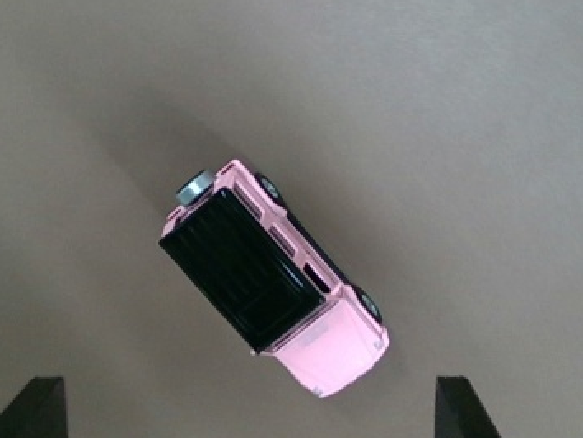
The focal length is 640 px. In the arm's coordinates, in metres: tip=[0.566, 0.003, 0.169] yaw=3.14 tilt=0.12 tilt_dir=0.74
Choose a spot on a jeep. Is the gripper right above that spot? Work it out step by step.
Jeep: pixel (274, 277)
Spot straight below the gripper: (296, 226)
Error right in the image ≈ -0.009 m
Error up in the image ≈ -0.016 m
Image right, in the arm's axes = (cos(yaw), sin(yaw)) = (cos(3.14), sin(3.14)) = (-1.000, 0.002)
Image up, in the arm's axes = (-sin(yaw), cos(yaw)) = (-0.002, -1.000)
Move = error right * image right + error up * image up = -0.009 * (-1.000, 0.002) + (-0.016) * (-0.002, -1.000) = (0.009, 0.016) m
Goal = tip + move = (0.566, 0.003) + (0.009, 0.016) = (0.575, 0.019) m
Length of the move = sqrt(0.009^2 + 0.016^2) = 0.018 m
Lined up (within 0.02 m)? 0.018 < 0.02, so yes
